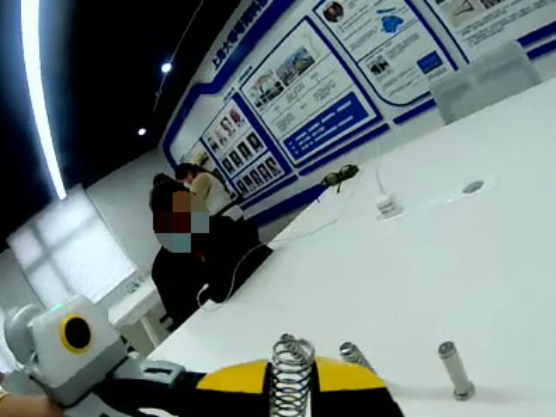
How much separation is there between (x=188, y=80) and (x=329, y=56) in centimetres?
204.2

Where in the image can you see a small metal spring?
(289, 381)

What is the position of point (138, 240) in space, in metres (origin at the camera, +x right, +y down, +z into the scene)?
(-2.289, 0.507, 4.434)

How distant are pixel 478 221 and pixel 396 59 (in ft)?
6.58

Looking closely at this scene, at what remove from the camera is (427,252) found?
1.171 feet

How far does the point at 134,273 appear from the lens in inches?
167.48

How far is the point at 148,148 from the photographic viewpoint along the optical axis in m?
4.92

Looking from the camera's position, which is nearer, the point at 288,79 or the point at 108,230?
the point at 288,79

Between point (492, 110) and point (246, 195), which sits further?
point (246, 195)

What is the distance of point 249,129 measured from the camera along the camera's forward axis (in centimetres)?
328.1

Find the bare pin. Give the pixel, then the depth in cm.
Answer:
(454,372), 14.4 cm

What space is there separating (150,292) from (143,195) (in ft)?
10.24

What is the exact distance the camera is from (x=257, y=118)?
310.0 cm

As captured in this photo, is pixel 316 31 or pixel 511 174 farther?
pixel 316 31

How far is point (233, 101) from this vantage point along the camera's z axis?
3.18m

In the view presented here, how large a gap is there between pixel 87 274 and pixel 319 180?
12.242ft

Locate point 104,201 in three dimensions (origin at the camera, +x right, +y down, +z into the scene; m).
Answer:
(-2.887, -0.142, 4.315)

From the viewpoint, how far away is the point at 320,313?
1.300ft

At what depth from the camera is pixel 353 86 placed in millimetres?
2228
